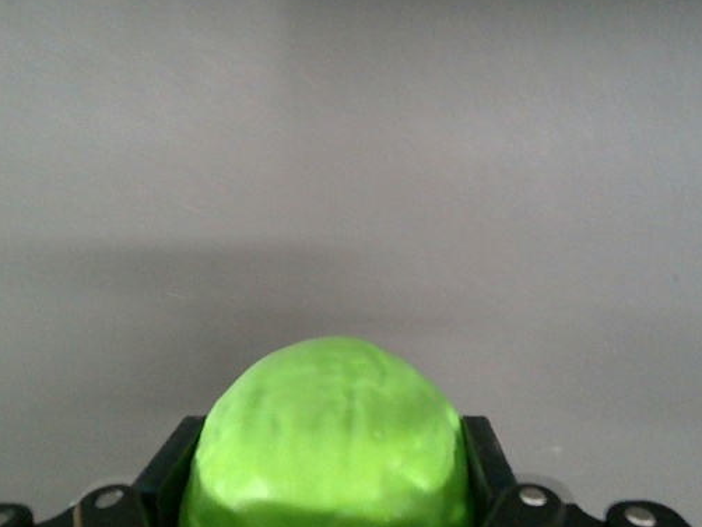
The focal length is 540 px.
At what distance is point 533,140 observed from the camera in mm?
341

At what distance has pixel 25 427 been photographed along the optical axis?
0.40 metres

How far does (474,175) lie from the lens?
347mm

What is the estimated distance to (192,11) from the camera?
33.5 centimetres

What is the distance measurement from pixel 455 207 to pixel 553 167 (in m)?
0.07

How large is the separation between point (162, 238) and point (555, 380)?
286 mm

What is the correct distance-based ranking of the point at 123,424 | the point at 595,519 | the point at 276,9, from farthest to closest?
the point at 123,424
the point at 276,9
the point at 595,519

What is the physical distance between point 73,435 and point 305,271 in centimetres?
21.3

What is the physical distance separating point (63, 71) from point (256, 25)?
0.13 m

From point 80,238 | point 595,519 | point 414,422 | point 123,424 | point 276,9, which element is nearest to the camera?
point 595,519

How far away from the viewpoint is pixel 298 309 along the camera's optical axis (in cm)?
37.1

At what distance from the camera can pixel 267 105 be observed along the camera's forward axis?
1.130 ft

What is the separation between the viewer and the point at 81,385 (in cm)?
39.0

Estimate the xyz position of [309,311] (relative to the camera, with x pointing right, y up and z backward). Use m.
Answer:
(-0.028, -0.032, -0.371)

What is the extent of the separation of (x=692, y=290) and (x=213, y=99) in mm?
339

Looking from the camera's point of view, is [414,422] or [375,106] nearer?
[414,422]

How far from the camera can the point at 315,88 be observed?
341 millimetres

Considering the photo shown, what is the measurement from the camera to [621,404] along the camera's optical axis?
37.4 cm

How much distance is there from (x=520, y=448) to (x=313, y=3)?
0.33 metres

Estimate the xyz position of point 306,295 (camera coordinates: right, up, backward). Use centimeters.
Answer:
(-3.0, -2.2, -36.8)

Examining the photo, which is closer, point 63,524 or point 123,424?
point 63,524

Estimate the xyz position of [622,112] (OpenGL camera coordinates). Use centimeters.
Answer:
(17.1, 9.5, -33.5)

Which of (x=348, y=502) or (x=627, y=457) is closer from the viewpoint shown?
(x=348, y=502)
